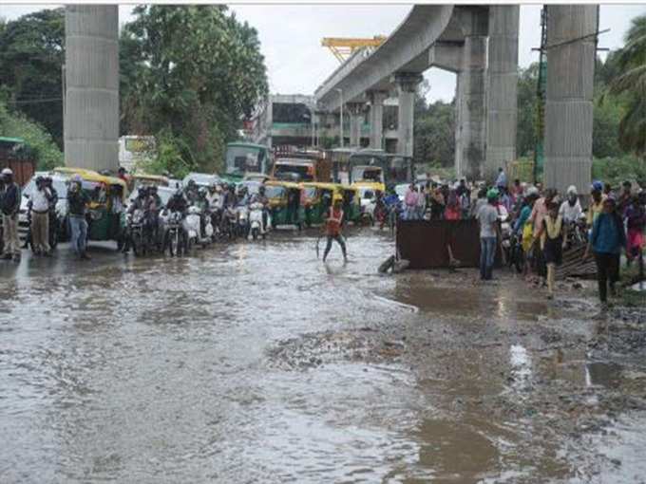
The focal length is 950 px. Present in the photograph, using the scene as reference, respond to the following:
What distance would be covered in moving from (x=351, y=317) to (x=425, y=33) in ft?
133

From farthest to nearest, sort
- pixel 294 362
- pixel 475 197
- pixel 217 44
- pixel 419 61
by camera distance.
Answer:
pixel 419 61
pixel 217 44
pixel 475 197
pixel 294 362

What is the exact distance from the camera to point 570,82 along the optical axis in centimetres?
2520

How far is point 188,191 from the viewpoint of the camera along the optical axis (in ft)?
86.4

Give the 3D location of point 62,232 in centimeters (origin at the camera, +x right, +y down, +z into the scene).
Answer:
(-593, -21, 2159)

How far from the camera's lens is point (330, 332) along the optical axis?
11.0m

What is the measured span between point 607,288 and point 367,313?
429cm

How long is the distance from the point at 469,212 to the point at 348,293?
496 inches

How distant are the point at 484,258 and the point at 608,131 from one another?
194 feet

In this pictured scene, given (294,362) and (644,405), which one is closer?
(644,405)

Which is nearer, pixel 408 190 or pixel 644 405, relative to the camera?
pixel 644 405

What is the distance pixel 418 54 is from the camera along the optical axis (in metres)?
54.3

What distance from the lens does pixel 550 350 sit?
10062 mm

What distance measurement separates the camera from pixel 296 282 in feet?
54.3

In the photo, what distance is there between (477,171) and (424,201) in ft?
47.8

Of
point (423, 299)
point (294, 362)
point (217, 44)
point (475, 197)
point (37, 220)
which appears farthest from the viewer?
point (217, 44)

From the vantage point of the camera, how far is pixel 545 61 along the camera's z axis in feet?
86.9

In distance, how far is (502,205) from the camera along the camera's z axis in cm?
2009

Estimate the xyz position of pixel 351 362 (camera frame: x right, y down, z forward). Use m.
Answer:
(0.27, 1.17, 9.27)

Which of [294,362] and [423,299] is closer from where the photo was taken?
[294,362]

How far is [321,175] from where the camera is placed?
4862cm

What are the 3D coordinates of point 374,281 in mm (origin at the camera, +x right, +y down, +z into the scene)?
(921, 701, 16891)

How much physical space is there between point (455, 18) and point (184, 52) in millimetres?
12580
